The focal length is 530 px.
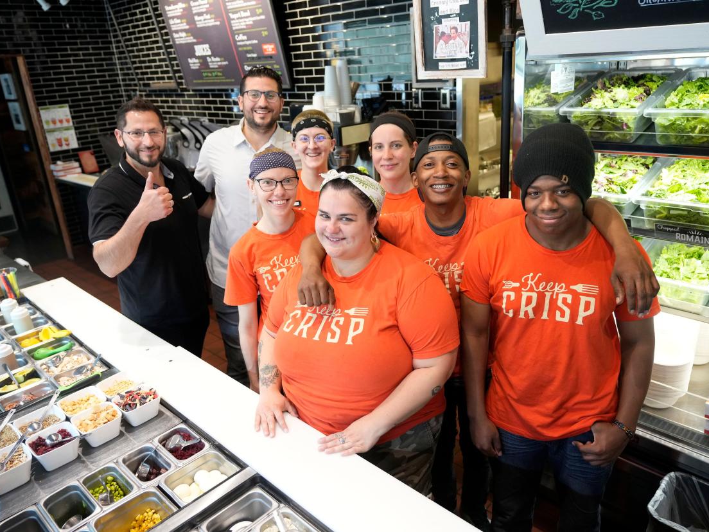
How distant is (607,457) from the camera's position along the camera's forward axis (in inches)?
72.5

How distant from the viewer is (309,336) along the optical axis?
180 centimetres

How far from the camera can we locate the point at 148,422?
194cm

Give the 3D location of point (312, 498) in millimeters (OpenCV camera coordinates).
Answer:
(-121, 671, 1536)

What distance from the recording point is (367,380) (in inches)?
69.2

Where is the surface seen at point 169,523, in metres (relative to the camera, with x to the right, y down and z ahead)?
(-0.52, 0.72, 1.50)

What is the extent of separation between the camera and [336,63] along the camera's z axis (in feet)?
14.8

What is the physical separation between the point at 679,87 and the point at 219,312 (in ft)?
8.33

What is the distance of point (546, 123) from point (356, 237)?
4.34 feet

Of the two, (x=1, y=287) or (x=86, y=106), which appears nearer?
(x=1, y=287)

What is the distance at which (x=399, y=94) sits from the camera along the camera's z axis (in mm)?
4327

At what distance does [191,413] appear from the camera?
1.96m

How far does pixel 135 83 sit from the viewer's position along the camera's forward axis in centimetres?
745

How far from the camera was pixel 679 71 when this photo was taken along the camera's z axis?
2453mm

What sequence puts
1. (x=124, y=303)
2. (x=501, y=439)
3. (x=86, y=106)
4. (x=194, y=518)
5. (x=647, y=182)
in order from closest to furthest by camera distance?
(x=194, y=518) → (x=501, y=439) → (x=647, y=182) → (x=124, y=303) → (x=86, y=106)

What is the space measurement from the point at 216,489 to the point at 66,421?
644 mm

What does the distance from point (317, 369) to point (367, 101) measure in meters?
3.22

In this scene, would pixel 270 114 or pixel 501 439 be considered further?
pixel 270 114

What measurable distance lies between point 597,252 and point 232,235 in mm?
2058

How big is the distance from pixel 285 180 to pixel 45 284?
193cm

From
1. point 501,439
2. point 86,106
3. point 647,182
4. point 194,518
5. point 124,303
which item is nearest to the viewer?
point 194,518

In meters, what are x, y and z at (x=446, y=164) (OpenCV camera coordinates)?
(0.36, -0.40, 2.07)

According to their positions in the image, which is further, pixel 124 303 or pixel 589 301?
pixel 124 303
